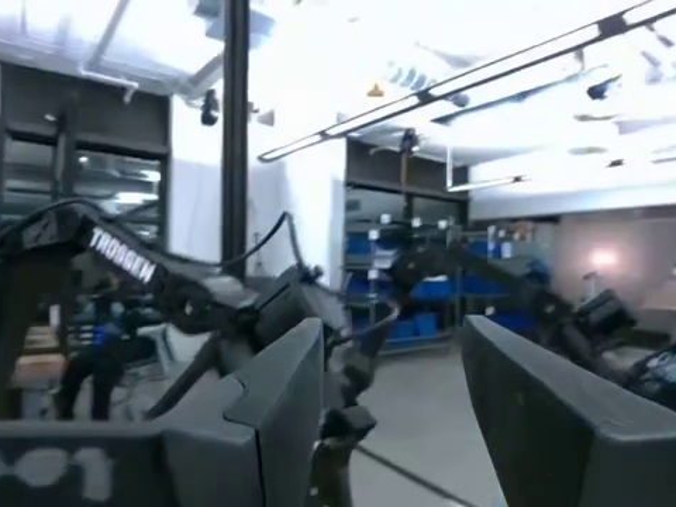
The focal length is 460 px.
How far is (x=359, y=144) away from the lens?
17.811 feet

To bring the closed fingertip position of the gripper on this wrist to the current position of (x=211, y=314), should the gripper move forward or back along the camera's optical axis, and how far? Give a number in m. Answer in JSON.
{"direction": "forward", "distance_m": 0.323}

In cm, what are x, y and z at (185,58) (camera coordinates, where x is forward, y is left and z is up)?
(423.3, 139.9, 179.0)

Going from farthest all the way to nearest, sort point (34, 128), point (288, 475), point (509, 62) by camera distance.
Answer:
1. point (34, 128)
2. point (509, 62)
3. point (288, 475)

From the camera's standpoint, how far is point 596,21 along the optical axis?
2.23m

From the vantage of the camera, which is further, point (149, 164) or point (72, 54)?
point (149, 164)

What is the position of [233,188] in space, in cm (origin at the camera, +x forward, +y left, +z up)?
(76.7, 17.4, 10.9)

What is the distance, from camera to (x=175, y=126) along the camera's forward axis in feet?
15.43

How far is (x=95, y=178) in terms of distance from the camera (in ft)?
14.76

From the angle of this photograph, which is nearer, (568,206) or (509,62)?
(509,62)

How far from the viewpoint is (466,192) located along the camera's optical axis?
229.56 inches

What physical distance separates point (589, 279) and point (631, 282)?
42.1 centimetres

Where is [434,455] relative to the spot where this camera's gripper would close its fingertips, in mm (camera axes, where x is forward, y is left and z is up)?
(2735, -598, -1260)

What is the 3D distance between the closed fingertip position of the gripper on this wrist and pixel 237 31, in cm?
79.9

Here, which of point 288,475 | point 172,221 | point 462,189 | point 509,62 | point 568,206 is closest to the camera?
point 288,475

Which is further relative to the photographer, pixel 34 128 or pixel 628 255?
pixel 628 255

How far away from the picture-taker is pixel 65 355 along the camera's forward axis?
173.7 cm

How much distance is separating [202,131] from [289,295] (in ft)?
15.41

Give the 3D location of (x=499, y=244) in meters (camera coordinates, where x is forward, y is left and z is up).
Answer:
(5.610, -2.011, 0.113)

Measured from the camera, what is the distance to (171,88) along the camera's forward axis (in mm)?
4666

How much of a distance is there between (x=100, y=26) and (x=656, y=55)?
4.28 m

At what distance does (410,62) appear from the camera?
3188 mm

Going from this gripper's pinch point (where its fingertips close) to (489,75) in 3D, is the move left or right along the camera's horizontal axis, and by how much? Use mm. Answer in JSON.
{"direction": "right", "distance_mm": 887}

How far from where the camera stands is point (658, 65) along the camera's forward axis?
327.5cm

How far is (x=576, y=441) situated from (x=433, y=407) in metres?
4.00

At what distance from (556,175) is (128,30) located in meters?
4.58

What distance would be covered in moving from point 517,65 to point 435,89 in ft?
1.82
